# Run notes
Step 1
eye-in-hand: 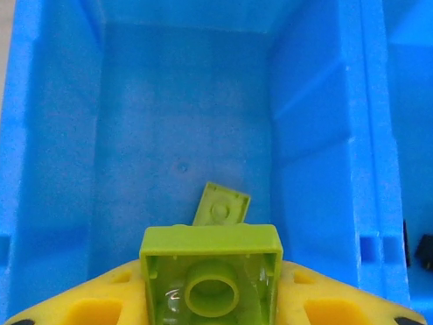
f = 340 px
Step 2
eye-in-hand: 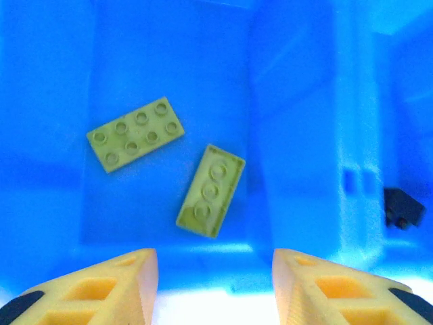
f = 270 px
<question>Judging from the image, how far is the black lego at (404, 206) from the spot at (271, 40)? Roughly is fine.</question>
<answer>~7 in</answer>
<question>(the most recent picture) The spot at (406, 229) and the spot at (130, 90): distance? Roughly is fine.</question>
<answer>~10 in</answer>
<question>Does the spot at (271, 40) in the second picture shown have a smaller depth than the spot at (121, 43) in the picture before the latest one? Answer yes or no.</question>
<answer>yes</answer>
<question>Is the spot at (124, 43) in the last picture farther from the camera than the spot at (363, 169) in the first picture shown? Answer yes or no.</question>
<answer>yes</answer>
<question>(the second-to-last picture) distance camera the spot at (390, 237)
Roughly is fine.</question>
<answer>~6 in</answer>
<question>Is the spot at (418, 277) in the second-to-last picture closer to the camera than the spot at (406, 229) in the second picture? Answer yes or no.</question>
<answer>no</answer>
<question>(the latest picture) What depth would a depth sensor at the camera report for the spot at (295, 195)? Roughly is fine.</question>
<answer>~6 in</answer>
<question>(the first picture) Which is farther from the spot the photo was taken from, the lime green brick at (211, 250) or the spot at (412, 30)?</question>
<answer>the spot at (412, 30)</answer>
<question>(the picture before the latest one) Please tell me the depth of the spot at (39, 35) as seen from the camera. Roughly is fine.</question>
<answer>~5 in</answer>
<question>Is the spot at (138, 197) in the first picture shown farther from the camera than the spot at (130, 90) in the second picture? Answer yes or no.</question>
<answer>yes</answer>
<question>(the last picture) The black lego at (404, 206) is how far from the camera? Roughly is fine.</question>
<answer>~8 in</answer>
